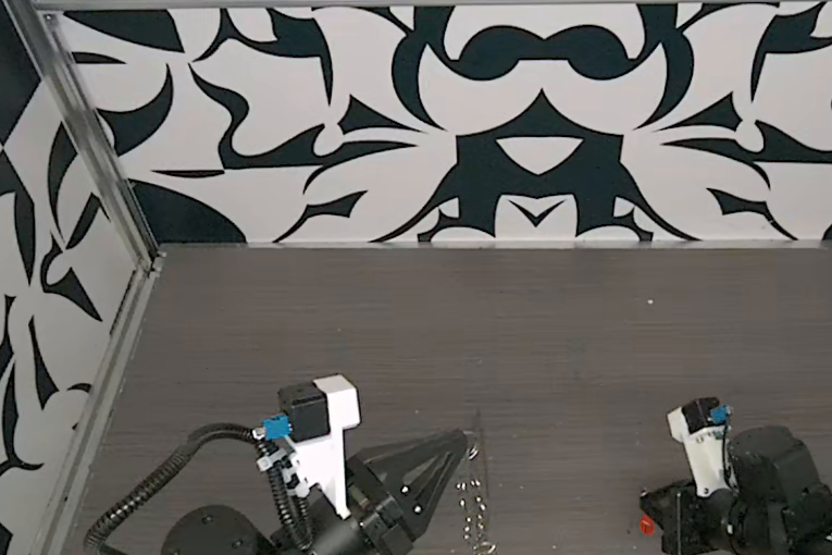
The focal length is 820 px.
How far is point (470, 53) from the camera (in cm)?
104.4
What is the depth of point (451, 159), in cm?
116.1
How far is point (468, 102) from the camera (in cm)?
109.6
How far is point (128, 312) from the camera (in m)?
1.22
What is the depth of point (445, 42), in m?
1.03
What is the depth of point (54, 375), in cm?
104.6
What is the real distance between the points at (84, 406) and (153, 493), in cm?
77.8
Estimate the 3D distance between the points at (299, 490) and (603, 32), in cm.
71.5
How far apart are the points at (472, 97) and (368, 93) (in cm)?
13.9
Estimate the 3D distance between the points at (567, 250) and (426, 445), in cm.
70.6
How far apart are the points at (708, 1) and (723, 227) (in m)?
0.37
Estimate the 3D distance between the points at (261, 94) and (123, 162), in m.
0.24
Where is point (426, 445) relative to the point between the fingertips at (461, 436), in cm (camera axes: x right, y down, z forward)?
-2.4, 0.4, -2.2
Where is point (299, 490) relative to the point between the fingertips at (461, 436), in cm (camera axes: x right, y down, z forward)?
-10.6, 2.7, -7.0
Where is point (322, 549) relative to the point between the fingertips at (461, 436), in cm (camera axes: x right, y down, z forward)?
-9.2, 6.8, -6.4
